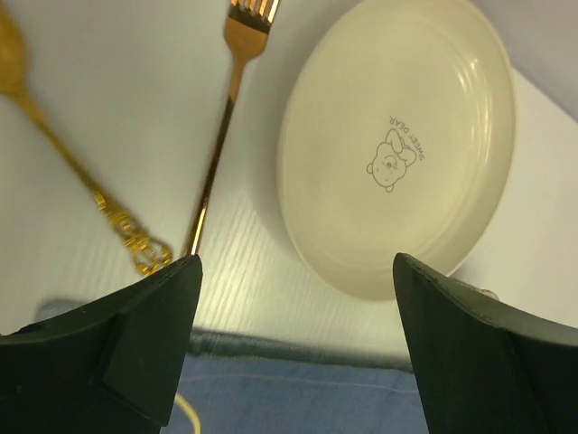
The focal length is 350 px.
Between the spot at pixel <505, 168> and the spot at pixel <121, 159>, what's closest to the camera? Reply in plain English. From the camera's viewpoint, the closer of the spot at pixel <505, 168> and the spot at pixel <121, 159> is the spot at pixel <121, 159>.
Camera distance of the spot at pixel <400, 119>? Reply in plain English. The camera depth at the spot at pixel <400, 119> is 242mm.
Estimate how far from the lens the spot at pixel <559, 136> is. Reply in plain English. The depth of the spot at pixel <559, 136> is 331mm.
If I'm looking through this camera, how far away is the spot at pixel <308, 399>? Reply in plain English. The spot at pixel <308, 399> appears at a camera distance of 265mm.
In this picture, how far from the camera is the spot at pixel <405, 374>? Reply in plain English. The spot at pixel <405, 374> is at a depth of 298mm.
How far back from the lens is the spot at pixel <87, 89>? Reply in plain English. Seen from the camera, the spot at pixel <87, 89> lies at a depth of 159mm.
